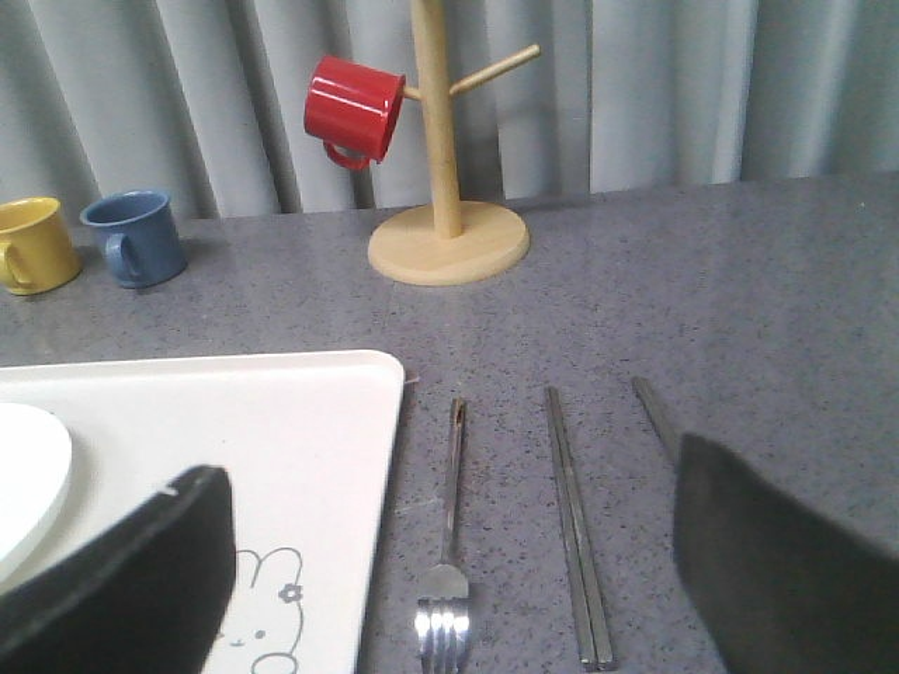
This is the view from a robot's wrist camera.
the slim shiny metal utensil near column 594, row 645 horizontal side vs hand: Right
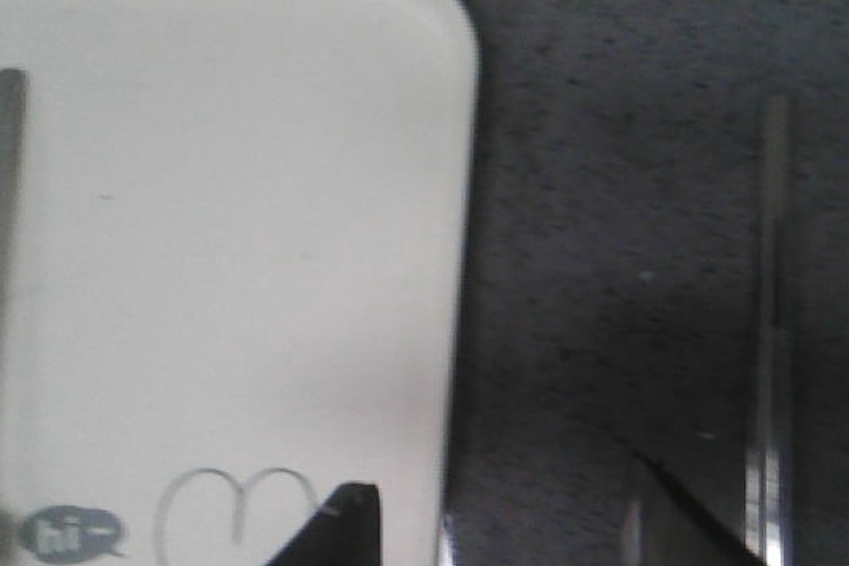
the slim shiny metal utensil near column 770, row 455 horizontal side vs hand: Right
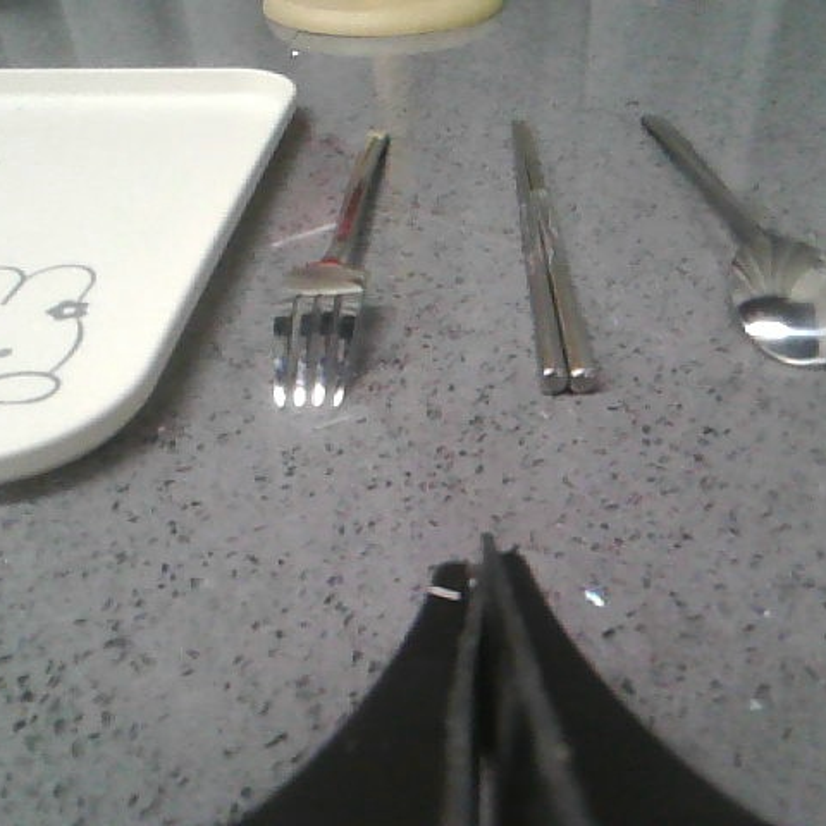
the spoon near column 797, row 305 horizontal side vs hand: Right
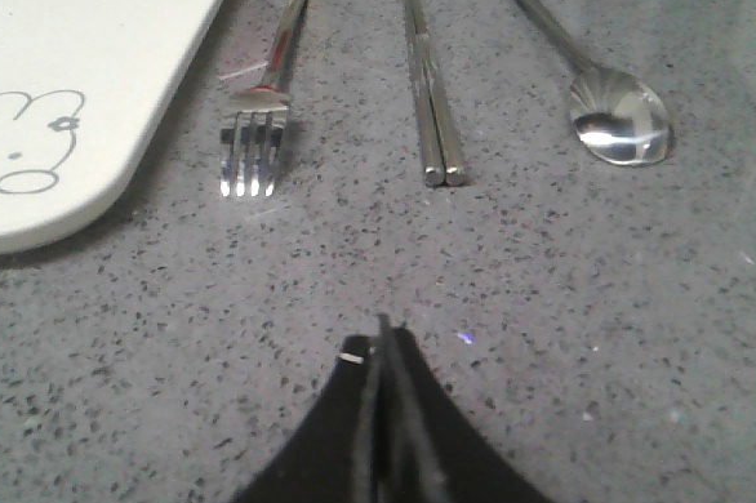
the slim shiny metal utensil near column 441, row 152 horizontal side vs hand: Right
